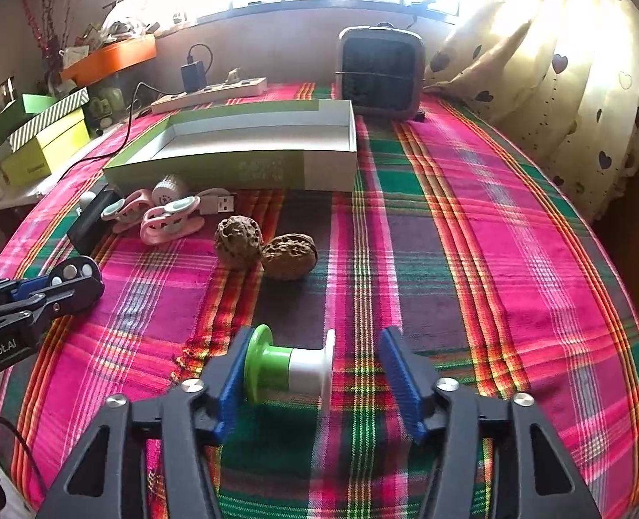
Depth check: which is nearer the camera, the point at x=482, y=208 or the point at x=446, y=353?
The point at x=446, y=353.
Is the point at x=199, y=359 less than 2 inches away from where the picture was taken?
No.
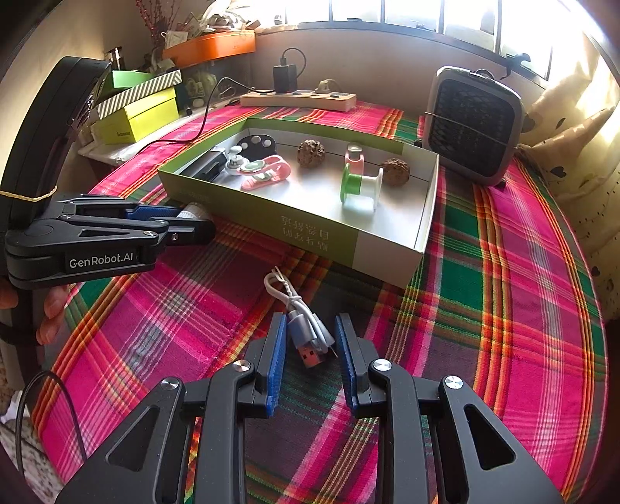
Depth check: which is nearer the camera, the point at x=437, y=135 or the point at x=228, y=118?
The point at x=437, y=135.
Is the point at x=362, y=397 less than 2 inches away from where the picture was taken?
No.
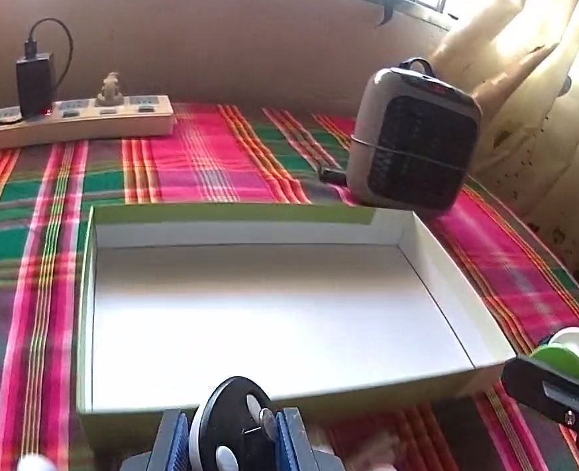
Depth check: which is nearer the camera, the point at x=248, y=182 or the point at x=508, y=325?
The point at x=508, y=325.
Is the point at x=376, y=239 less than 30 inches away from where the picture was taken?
Yes.
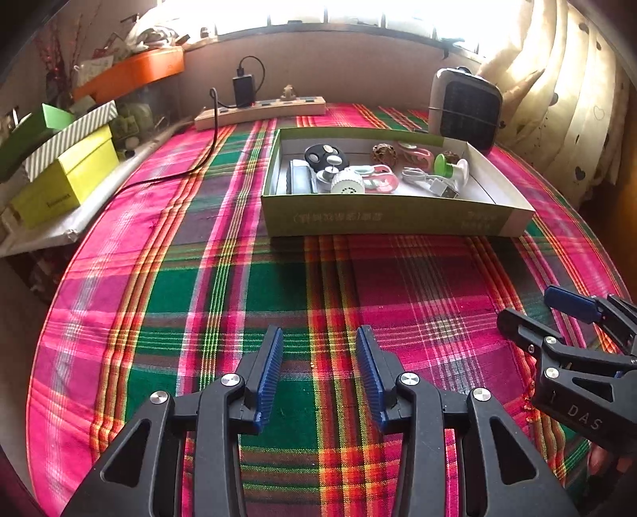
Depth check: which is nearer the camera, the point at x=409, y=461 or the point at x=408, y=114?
The point at x=409, y=461.
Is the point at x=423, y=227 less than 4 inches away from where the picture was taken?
No.
